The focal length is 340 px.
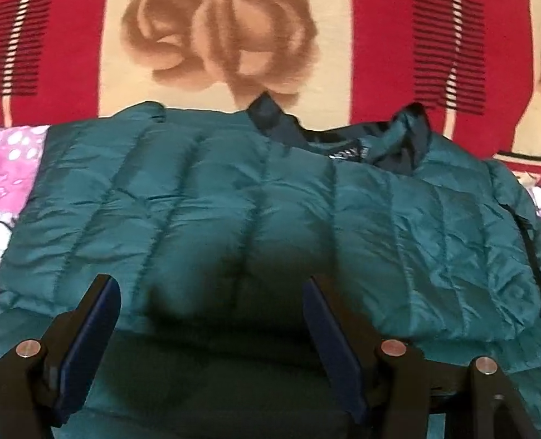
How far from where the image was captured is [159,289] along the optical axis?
0.161 metres

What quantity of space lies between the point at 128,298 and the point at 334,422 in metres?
0.122

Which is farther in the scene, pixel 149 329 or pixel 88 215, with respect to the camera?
pixel 88 215

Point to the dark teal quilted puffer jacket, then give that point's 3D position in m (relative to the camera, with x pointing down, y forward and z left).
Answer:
[267, 230], at (0.006, 0.199, 0.002)

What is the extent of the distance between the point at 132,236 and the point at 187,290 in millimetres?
47

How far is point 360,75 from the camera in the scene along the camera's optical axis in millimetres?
317

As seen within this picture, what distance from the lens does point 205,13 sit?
291mm

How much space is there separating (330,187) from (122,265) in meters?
0.147

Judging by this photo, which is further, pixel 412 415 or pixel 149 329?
pixel 149 329

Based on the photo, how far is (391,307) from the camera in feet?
0.586

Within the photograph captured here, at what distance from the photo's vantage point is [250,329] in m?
0.167

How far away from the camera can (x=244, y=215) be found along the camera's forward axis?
0.205 meters

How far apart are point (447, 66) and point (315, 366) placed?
0.329 metres

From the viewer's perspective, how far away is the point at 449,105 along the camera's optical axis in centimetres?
32.8

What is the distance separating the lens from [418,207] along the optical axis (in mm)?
249

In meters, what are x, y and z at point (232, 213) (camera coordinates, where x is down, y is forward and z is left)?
(-0.003, 0.204, 0.023)

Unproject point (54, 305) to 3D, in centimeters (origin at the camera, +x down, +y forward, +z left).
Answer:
(5.1, 15.9, 11.7)

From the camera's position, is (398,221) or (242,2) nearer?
(398,221)
